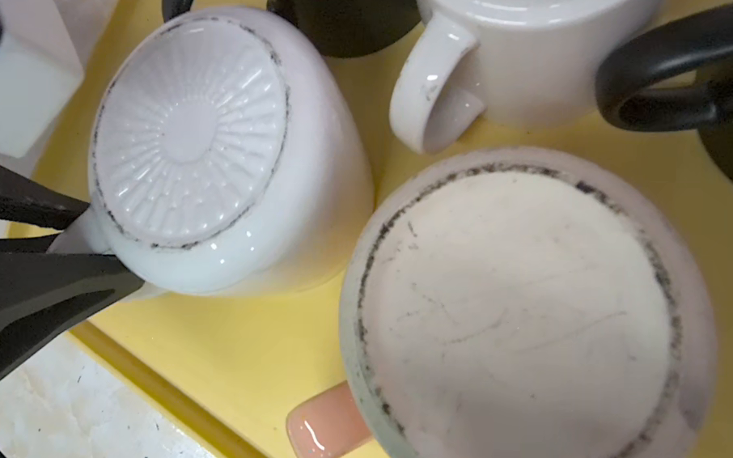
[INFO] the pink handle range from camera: 171 mm
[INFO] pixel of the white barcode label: not in view
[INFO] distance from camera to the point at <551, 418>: 122 mm
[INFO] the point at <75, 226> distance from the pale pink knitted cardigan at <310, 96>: no pale pink knitted cardigan in this image
